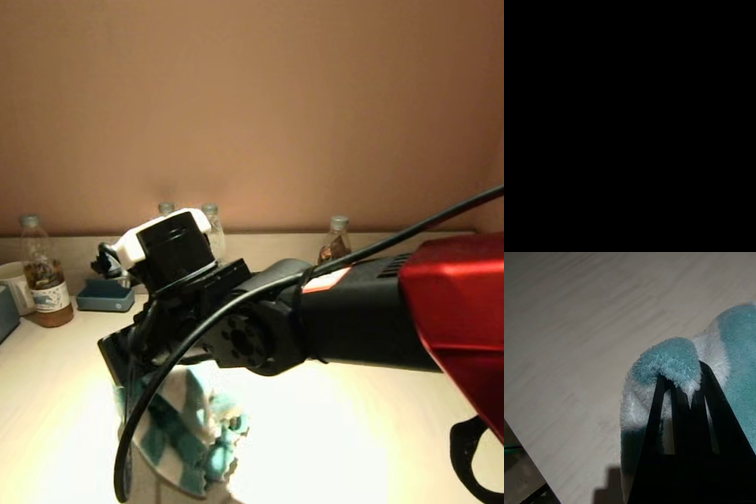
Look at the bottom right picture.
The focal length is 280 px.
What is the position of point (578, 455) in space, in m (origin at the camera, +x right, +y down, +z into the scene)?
(-0.050, 0.075, 0.282)

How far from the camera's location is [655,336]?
1.003 ft

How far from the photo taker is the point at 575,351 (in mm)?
317

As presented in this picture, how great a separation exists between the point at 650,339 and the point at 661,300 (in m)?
0.050

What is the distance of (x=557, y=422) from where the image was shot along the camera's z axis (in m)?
0.296

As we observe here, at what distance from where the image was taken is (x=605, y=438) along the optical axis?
0.925ft

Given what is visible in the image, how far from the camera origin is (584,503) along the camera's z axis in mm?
267

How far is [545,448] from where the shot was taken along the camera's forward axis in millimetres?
290

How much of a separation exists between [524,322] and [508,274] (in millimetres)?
75

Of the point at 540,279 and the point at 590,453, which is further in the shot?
the point at 540,279

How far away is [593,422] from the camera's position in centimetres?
28.9

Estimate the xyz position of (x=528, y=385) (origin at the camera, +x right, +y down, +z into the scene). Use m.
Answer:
(-0.107, 0.008, 0.314)

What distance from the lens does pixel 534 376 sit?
31.7 centimetres

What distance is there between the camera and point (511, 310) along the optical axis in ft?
1.146

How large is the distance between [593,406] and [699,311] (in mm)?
155

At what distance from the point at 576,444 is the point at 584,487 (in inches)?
1.64

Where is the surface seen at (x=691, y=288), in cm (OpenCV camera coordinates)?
(7.0, -10.3, 31.7)

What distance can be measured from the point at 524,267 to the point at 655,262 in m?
0.163

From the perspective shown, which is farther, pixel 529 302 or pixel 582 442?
pixel 529 302

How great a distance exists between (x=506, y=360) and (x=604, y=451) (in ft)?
0.499

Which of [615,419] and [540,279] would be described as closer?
[615,419]
